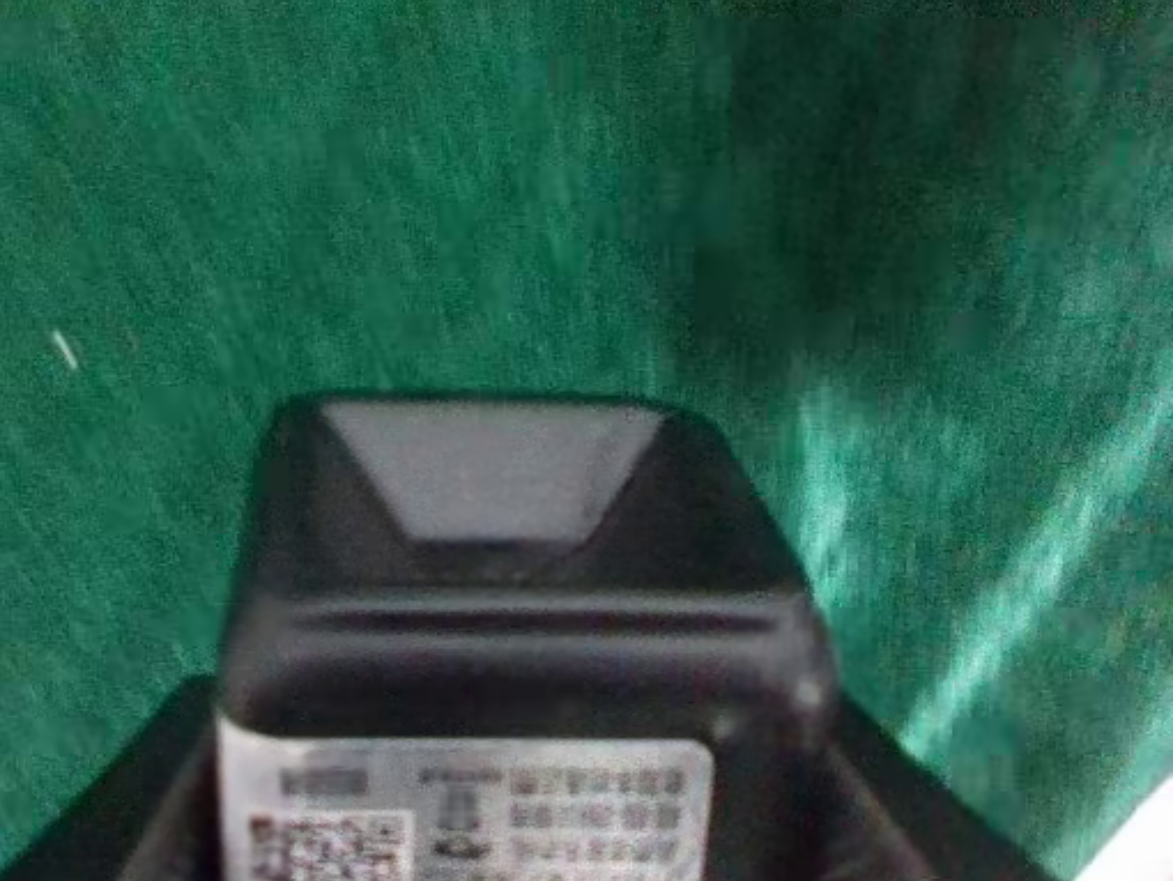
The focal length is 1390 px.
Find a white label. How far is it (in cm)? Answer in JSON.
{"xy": [378, 854], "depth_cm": 9.3}
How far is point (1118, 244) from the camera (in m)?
0.23
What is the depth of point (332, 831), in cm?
9.2
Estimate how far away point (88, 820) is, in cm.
8.9
